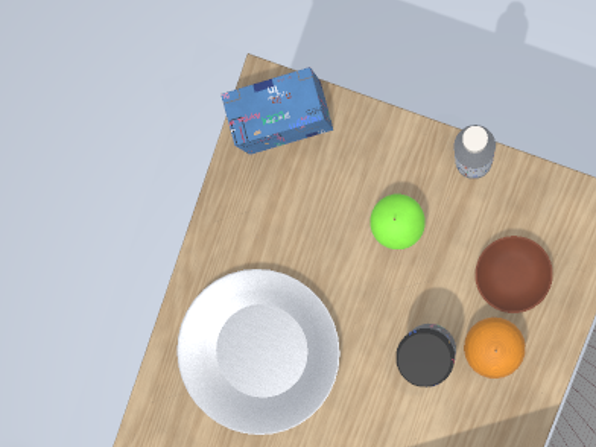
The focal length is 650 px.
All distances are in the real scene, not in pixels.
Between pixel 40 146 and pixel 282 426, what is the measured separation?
125.6 centimetres

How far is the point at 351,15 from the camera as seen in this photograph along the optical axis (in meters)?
1.704

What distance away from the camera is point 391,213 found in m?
0.856

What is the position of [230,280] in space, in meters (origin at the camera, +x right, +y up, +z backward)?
(-0.094, -0.084, -0.956)

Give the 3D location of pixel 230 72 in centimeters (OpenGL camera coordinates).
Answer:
(-16.2, 37.7, -177.2)

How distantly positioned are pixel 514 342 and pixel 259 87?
0.482m

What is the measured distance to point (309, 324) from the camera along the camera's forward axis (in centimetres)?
93.2

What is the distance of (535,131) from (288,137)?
2.829 ft

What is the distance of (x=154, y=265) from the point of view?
5.843 ft

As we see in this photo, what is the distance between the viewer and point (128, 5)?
73.12 inches

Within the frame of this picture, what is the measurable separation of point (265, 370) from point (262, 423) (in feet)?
0.252

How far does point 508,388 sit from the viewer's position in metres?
0.859

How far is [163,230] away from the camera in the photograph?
5.848 ft

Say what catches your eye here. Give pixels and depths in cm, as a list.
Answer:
- plate (257,351): 95.3 cm
- box (277,111): 91.4 cm
- bottle (475,151): 77.0 cm

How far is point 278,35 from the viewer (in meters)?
1.748
